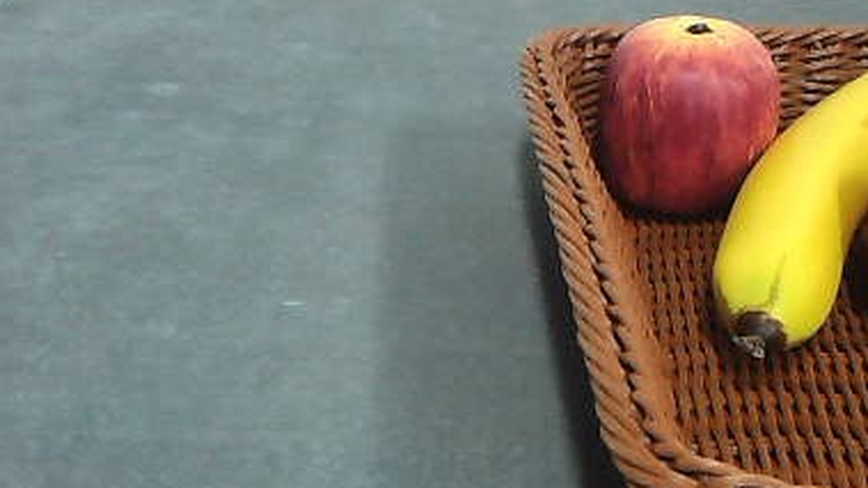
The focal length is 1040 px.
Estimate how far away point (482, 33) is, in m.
0.62
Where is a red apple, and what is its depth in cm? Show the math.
Location: (688, 108)
Edges: (689, 17), (689, 214)
Apparent span = 214 - 17 = 197 px
Actual span ~ 7.4 cm
Depth = focal length * actual span / apparent span = 1040 * 7.4 / 197 = 39.1 cm
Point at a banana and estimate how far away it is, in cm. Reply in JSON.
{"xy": [807, 193], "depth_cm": 35.3}
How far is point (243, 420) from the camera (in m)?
0.32
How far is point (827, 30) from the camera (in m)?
0.45
